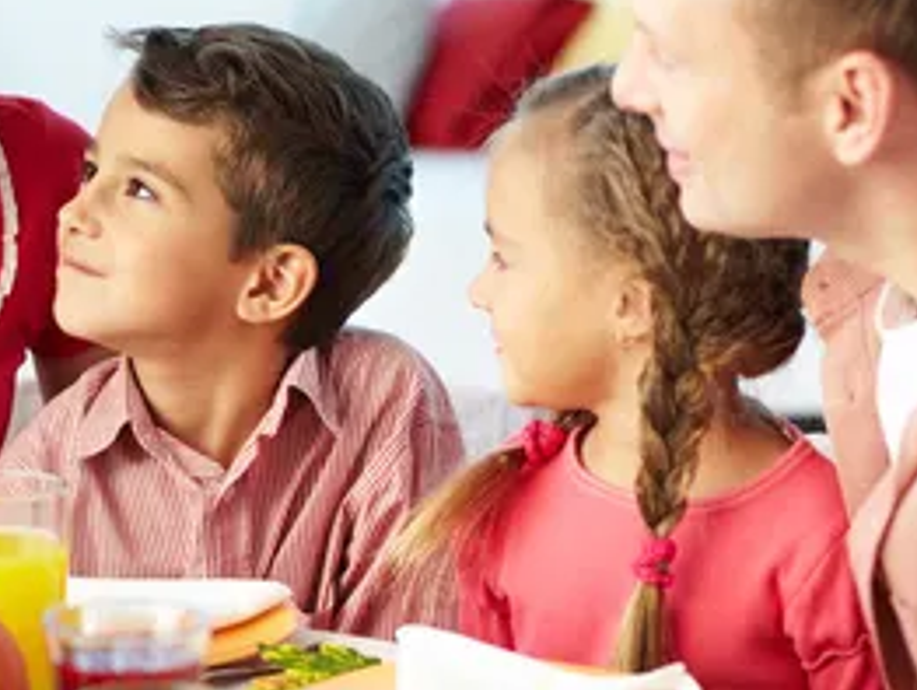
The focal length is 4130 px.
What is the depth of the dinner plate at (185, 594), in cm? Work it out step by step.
Endpoints: (66, 599), (291, 603)
True size ≈ 13.9 cm
Size in pixels = √((291 − 66)² + (603 − 599)²) = 225 px
Distance from the camera = focal length × true size ÷ size in pixels = 4130 × 13.9 ÷ 225 = 255.1 cm
